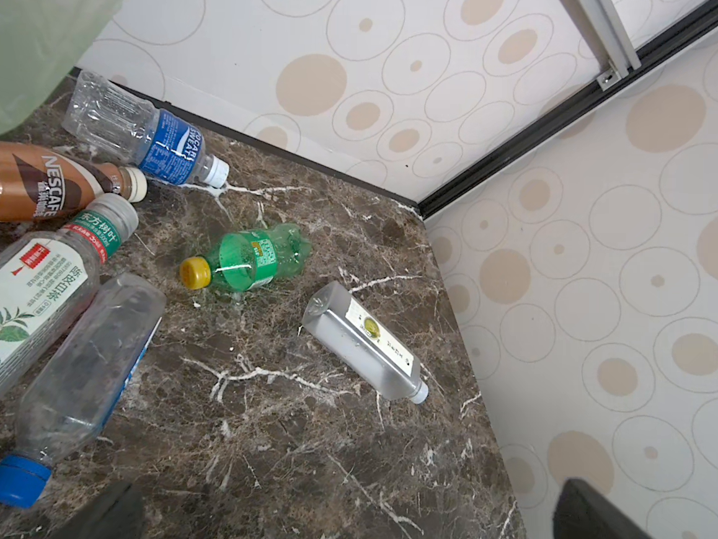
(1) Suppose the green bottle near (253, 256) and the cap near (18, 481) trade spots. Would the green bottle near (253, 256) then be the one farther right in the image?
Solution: No
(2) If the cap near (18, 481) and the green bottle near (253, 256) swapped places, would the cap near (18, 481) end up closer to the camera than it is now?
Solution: No
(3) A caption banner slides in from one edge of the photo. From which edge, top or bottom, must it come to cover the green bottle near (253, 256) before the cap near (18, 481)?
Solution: Top
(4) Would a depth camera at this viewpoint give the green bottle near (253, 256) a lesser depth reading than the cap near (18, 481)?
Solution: No
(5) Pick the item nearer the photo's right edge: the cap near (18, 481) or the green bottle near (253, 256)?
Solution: The green bottle
